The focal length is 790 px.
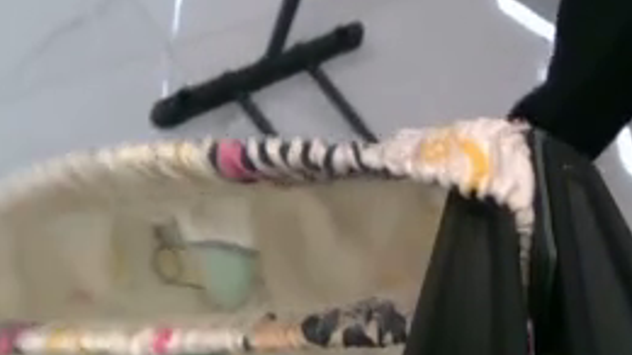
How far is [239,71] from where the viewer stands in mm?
1253

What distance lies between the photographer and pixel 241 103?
4.136 feet

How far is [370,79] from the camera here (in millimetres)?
1367

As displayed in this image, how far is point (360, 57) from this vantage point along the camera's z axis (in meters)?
1.380

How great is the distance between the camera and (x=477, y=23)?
149.3cm

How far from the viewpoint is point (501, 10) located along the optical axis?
152.7cm

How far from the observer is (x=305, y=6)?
1401 mm

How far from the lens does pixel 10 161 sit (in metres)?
1.131

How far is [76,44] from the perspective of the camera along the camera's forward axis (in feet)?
4.065
